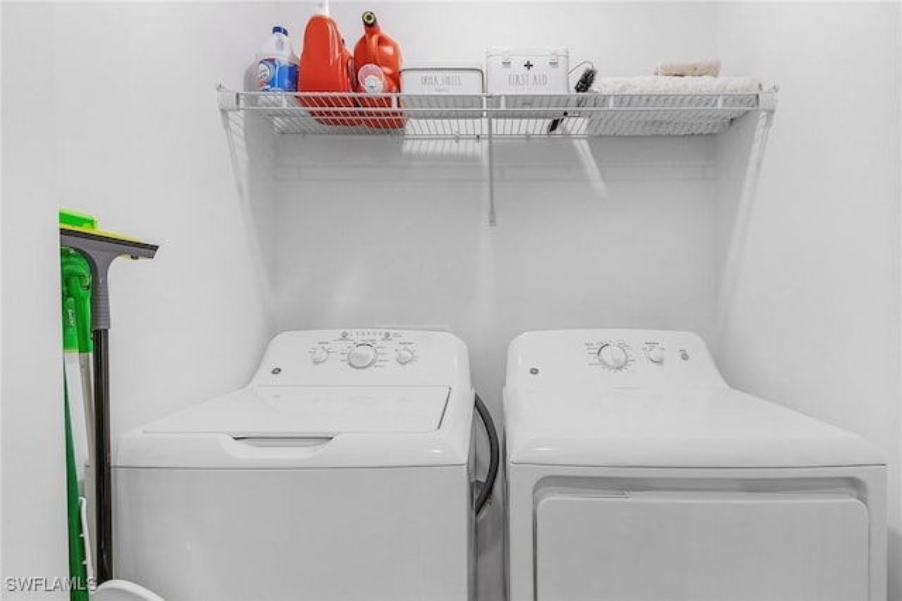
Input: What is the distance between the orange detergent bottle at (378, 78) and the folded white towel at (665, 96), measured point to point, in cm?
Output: roughly 62.6 centimeters
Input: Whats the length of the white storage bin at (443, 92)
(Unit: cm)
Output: roughly 18.4 centimeters
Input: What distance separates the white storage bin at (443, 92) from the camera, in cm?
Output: roughly 161.5 centimeters
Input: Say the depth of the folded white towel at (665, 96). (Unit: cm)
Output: roughly 158.7 centimeters
